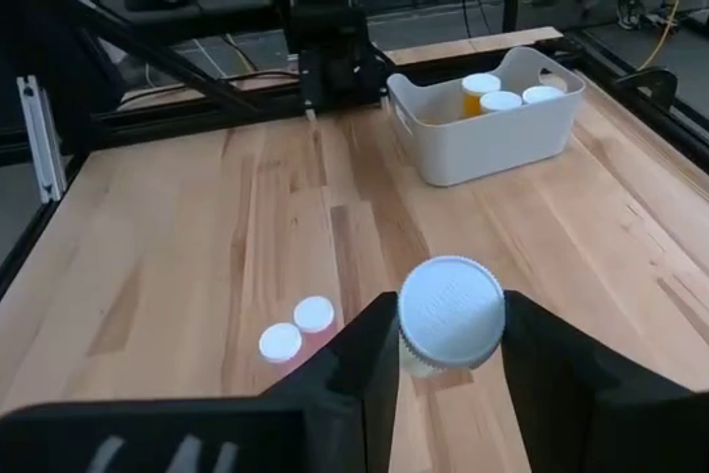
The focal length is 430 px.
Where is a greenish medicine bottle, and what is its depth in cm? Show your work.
Position in the image: (448, 315)
Edges: (447, 255), (454, 368)
Size in the image = √((454 − 447)² + (368 − 255)²) = 113 px
Real size ≈ 2.8 cm
Depth = focal length × real size ÷ size in the image = 430 × 2.8 ÷ 113 = 10.7 cm
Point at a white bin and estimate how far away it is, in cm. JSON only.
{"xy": [485, 112], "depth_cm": 45.1}
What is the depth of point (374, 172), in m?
0.496
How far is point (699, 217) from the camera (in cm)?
40.9
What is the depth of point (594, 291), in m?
0.356
